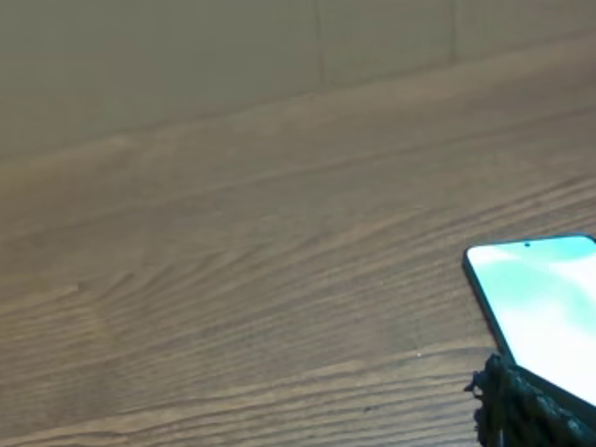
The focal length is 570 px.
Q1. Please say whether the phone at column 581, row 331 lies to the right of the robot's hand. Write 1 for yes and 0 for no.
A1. 1

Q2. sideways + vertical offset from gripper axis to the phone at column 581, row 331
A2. It's 0.181 metres right and 0.114 metres down in the gripper's frame.

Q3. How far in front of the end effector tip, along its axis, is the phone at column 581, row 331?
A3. Estimated 0.148 metres.

